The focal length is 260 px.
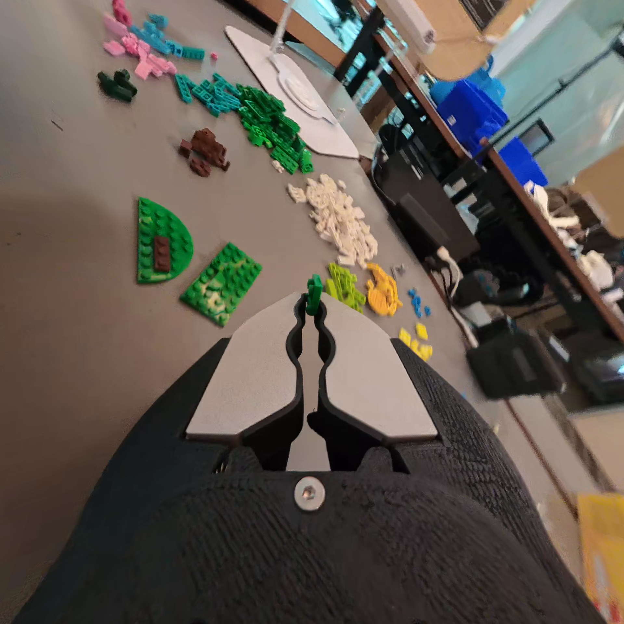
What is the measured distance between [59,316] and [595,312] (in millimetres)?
1810

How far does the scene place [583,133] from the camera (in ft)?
8.507

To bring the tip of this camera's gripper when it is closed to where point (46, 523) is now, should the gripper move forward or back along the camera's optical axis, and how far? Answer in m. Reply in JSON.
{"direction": "back", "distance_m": 0.049}

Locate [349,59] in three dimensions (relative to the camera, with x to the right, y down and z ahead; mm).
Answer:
(88, -587, 608)

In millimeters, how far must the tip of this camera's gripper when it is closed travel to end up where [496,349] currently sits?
323

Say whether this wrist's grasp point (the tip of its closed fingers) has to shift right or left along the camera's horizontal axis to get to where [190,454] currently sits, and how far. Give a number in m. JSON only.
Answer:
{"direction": "left", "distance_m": 0.027}

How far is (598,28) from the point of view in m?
2.389

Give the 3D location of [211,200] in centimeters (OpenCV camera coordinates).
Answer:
(-8.3, -9.2, 21.5)

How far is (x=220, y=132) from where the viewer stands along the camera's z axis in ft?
0.856

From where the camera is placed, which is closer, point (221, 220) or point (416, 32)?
point (221, 220)

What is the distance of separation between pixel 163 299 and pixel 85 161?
102 mm

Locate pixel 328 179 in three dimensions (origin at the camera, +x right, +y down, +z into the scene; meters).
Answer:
(0.022, -0.178, 0.351)

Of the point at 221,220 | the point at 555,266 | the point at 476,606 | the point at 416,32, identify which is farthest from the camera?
the point at 555,266

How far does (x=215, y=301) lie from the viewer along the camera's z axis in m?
0.172

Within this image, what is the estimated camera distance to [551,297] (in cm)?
226.8

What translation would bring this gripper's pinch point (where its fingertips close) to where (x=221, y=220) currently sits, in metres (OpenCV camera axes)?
(-0.073, -0.066, 0.067)

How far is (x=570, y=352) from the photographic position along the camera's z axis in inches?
147.46

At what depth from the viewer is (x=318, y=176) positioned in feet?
1.151

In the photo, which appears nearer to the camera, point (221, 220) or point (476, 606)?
point (476, 606)

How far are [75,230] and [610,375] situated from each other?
5.384m

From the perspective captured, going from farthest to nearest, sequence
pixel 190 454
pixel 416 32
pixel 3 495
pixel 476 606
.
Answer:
pixel 416 32
pixel 3 495
pixel 190 454
pixel 476 606

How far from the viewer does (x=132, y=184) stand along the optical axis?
17.7cm

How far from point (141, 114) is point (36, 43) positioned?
6.7 centimetres

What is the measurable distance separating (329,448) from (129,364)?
0.132m

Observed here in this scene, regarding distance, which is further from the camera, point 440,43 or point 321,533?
point 440,43

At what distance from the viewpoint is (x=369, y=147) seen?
54.4 cm

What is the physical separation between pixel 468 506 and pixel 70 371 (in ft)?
0.507
